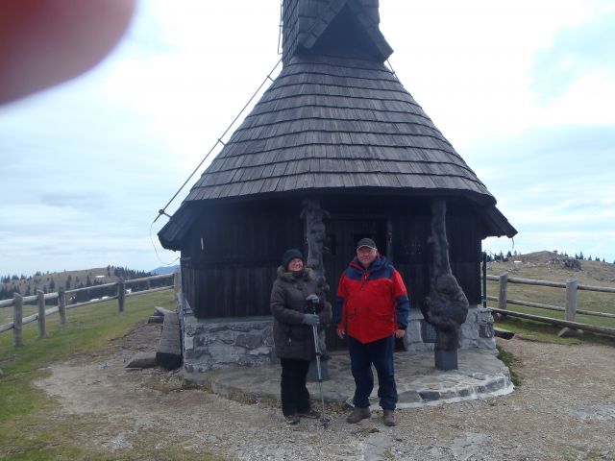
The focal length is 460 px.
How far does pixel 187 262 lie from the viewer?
8.11 meters

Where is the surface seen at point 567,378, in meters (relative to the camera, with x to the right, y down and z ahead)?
(3.55, 2.03, 6.30)

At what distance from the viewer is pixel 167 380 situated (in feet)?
21.1

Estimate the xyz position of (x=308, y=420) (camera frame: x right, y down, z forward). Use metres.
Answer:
(0.01, 1.95, 4.75)

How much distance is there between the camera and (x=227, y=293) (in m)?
6.68

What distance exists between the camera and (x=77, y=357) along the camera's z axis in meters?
8.27

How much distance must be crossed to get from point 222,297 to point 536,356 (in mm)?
5200

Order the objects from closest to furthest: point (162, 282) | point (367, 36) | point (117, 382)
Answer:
point (117, 382) → point (367, 36) → point (162, 282)

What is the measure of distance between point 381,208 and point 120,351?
552cm

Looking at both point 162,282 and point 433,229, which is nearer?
point 433,229

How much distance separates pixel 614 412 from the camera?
16.5 feet

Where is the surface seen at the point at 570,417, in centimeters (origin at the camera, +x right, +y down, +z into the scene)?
(278, 198, 488)

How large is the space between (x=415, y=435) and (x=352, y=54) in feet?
20.8

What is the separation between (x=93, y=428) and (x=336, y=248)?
3.89 metres

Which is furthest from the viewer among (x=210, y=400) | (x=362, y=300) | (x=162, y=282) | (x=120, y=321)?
(x=162, y=282)

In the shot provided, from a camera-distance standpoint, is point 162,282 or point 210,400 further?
point 162,282

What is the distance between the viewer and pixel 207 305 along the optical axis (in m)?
6.61

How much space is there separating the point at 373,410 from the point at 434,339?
2.28 meters

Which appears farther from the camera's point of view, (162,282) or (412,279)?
(162,282)

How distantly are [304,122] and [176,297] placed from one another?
10.0m

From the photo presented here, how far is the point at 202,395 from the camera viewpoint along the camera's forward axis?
575 cm

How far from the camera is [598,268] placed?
24281mm

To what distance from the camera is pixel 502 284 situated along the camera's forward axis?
11.3 meters
